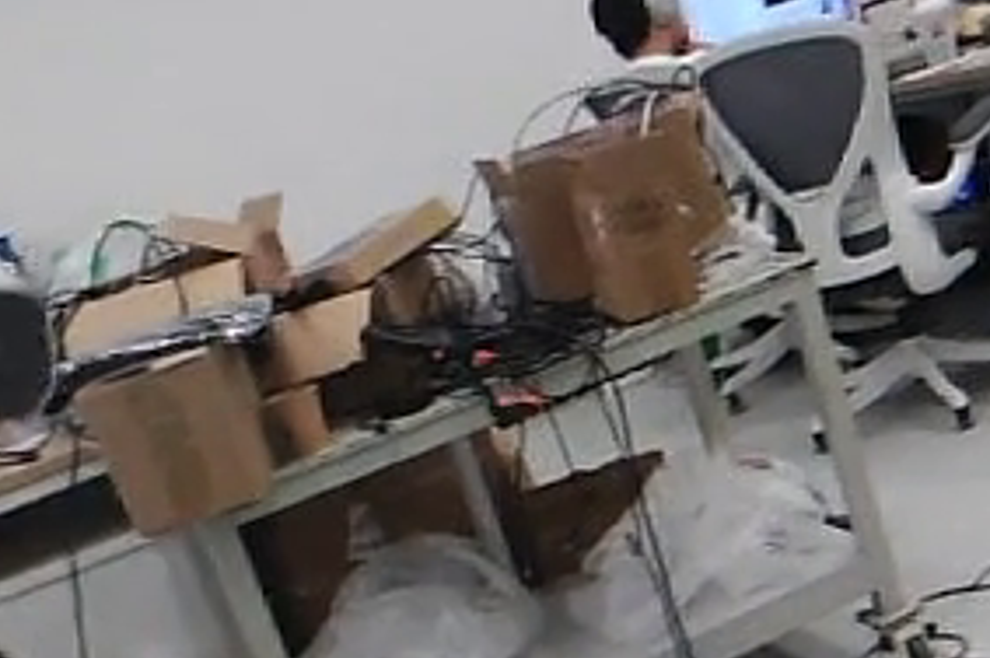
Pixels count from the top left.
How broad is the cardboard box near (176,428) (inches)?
8.1
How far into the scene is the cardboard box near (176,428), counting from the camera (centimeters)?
220.3
